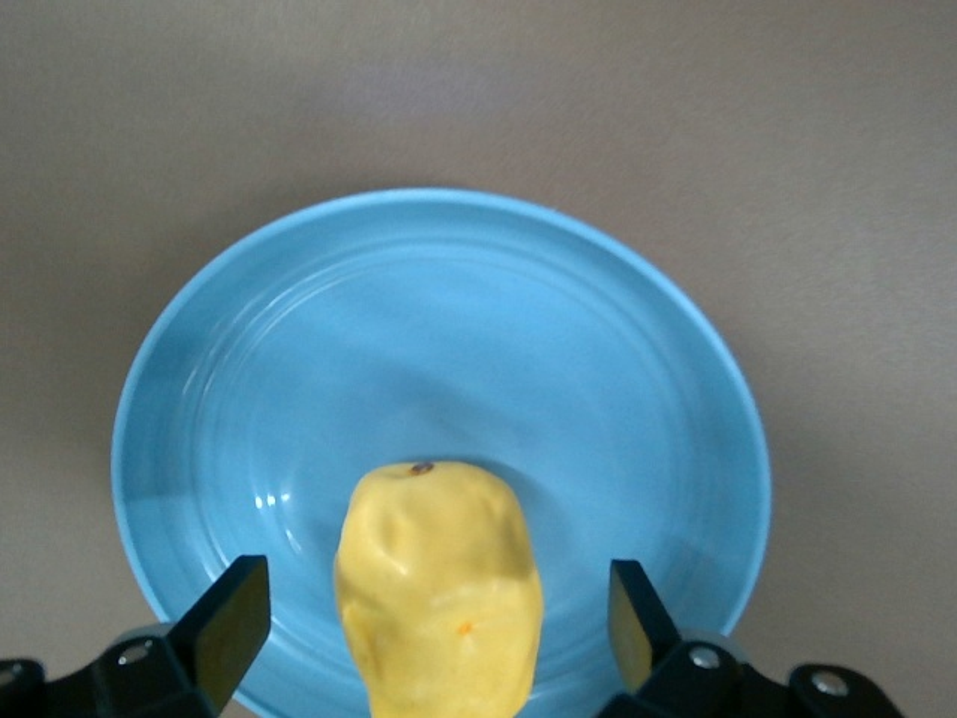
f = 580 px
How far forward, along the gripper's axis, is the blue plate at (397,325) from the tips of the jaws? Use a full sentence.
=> Depth-wise, along the approach, the blue plate at (397,325) lies in front of the fingers by 2.0 cm.
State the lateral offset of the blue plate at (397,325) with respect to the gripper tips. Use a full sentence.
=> The left-right offset of the blue plate at (397,325) with respect to the end effector is 1.5 cm left.
